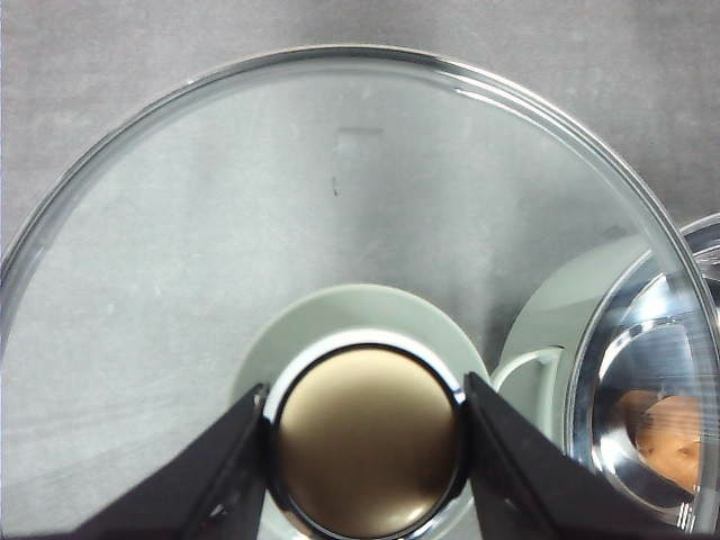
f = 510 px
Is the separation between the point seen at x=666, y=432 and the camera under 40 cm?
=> yes
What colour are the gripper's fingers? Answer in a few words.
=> Black
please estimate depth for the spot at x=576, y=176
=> 41.2 cm
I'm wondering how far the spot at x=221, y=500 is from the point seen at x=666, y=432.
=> 30.1 cm
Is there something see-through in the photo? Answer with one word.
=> Yes
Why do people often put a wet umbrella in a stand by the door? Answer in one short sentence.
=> It keeps water from dripping all over the floor.
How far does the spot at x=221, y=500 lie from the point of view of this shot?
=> 8.1 cm
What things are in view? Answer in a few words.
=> Glass lid, pale green pot, orange-brown item, gripper, grey surface
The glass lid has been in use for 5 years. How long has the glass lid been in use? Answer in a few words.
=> 5 years
